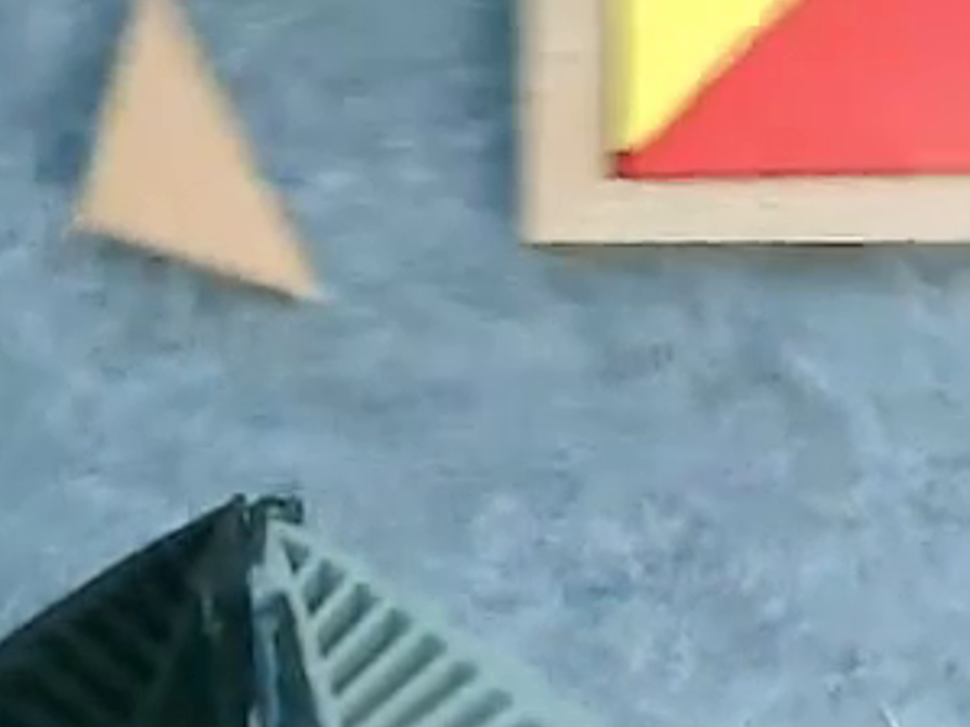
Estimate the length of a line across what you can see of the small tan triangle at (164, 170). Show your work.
Actual size ~ 2.6 cm
Edges: (76, 215), (241, 132)
Size in the image = sqrt((241 - 76)**2 + (215 - 132)**2) = 185 px
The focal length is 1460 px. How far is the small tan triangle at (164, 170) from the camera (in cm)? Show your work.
Distance from the camera = focal length * actual size / size in the image = 1460 * 2.6 / 185 = 20.5 cm
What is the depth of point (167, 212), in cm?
20.0
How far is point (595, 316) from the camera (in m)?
0.20
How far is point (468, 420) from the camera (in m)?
0.21
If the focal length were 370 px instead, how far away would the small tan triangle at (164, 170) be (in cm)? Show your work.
Distance from the camera = focal length * actual size / size in the image = 370 * 2.6 / 185 = 5.2 cm
